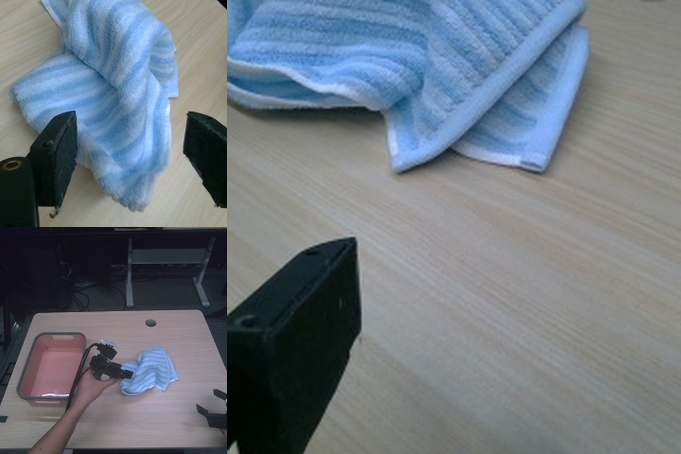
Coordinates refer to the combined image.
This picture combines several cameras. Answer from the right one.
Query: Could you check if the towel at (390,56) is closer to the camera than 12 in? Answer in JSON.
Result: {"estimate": true}
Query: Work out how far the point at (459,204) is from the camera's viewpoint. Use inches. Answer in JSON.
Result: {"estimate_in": 8}
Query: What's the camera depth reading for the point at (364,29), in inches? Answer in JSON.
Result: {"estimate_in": 9}
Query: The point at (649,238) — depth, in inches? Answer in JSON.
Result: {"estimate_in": 7}
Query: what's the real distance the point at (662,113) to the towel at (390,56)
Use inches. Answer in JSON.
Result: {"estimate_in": 6}
